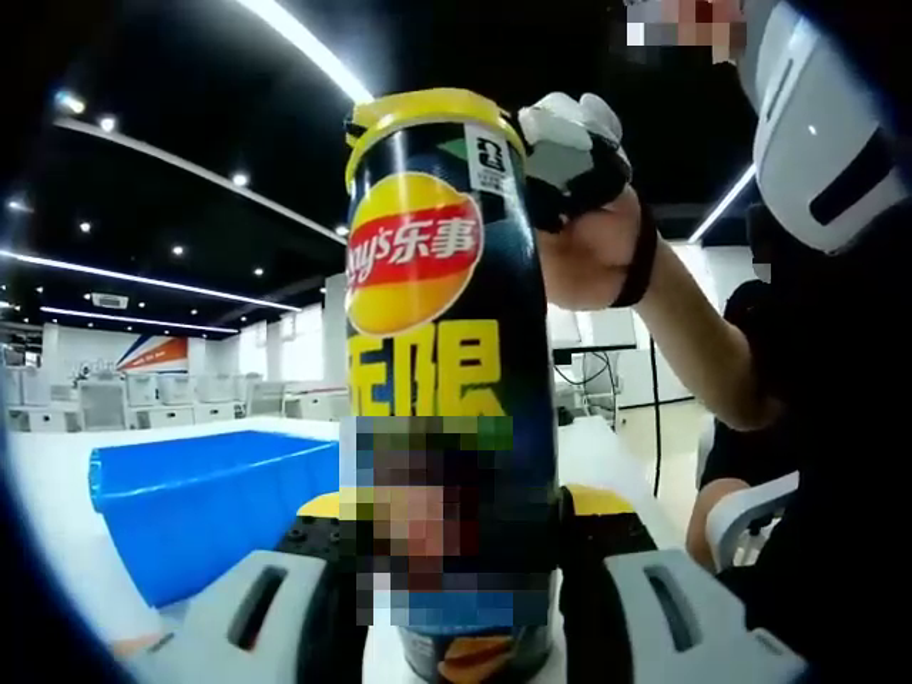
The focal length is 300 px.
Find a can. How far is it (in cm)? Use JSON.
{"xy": [445, 299], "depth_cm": 6.8}
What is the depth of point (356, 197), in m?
0.08
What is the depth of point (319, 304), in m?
5.17
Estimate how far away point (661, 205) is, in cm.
303.1
